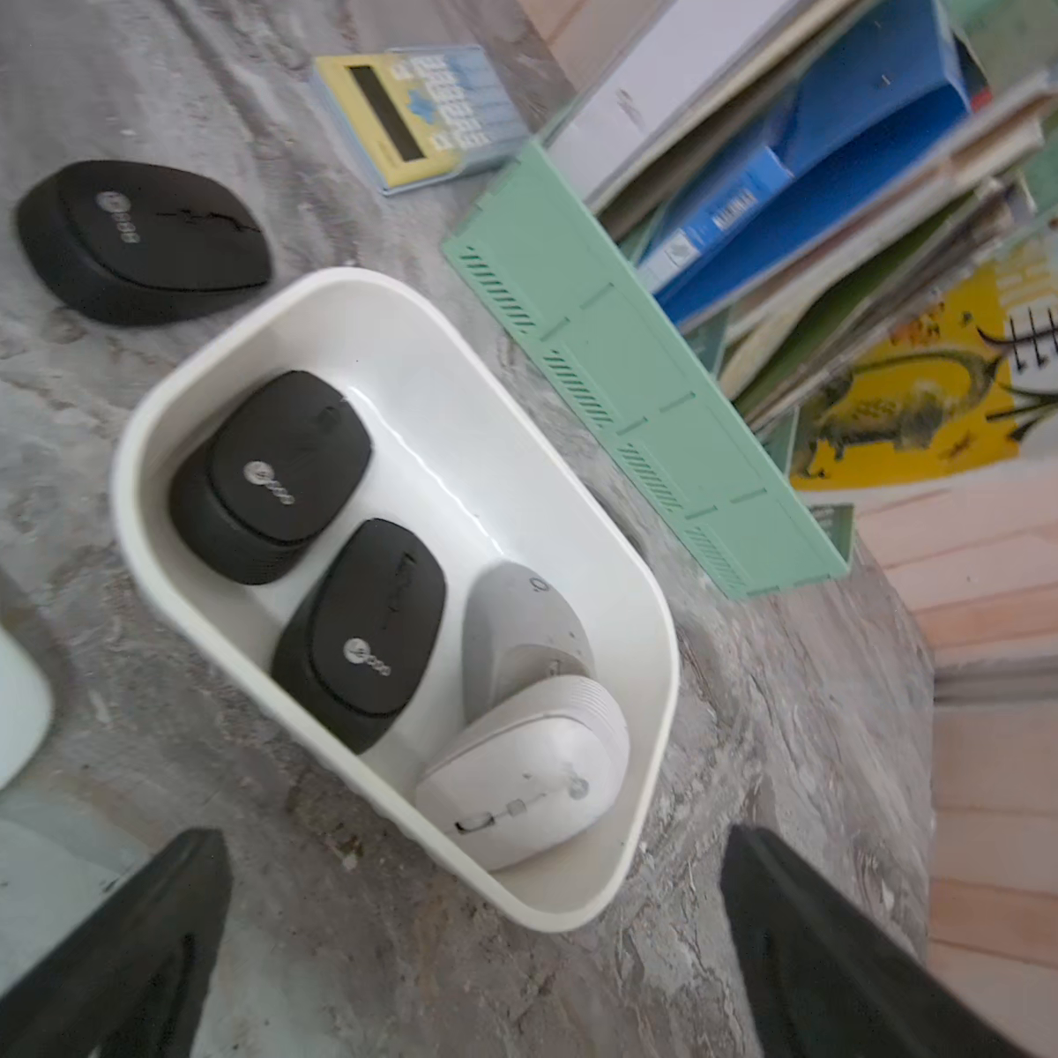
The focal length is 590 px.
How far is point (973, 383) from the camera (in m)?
0.386
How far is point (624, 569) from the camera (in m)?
0.310
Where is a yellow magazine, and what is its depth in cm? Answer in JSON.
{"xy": [1040, 365], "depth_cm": 36.7}
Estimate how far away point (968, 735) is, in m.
0.661
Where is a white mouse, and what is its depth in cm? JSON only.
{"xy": [529, 773], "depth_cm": 24.6}
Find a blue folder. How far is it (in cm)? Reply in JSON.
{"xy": [882, 97], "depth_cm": 27.0}
